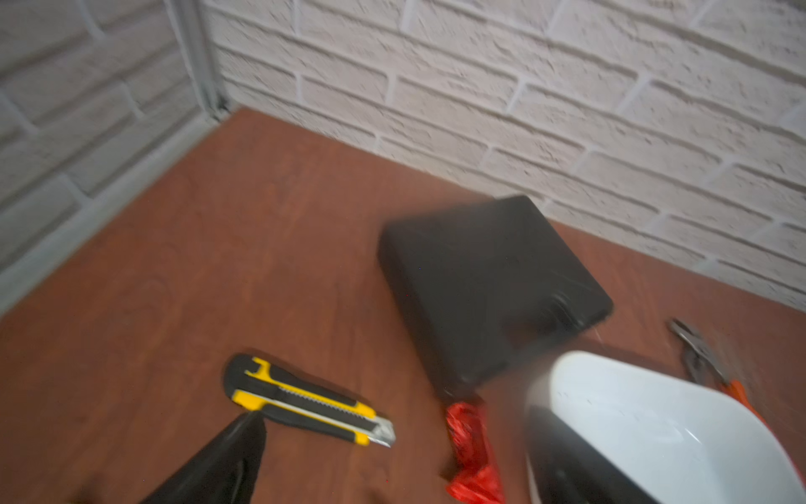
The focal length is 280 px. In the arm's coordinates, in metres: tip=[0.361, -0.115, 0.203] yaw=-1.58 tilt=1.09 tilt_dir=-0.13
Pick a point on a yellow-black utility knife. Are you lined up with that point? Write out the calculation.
Yellow-black utility knife: pixel (292, 401)
Where the gripper would land, going straight down: (348, 449)
Offset right in the picture: about -0.053 m
Offset up in the picture: about 0.034 m
Picture right, in the arm's axes = (cos(yaw), sin(yaw)) = (cos(-1.58), sin(-1.58)) = (-0.009, -1.000)
Picture up, in the arm's axes = (-sin(yaw), cos(yaw)) = (1.000, -0.009)
Move = offset right * picture right + offset up * picture up = -0.053 * (-0.009, -1.000) + 0.034 * (1.000, -0.009) = (0.034, 0.053) m
New position = tip + move = (0.361, -0.115) + (0.034, 0.053) = (0.395, -0.062) m
Distance to move = sqrt(0.034^2 + 0.053^2) = 0.063 m
Lined up (within 0.02 m)? 0.063 >= 0.02, so no
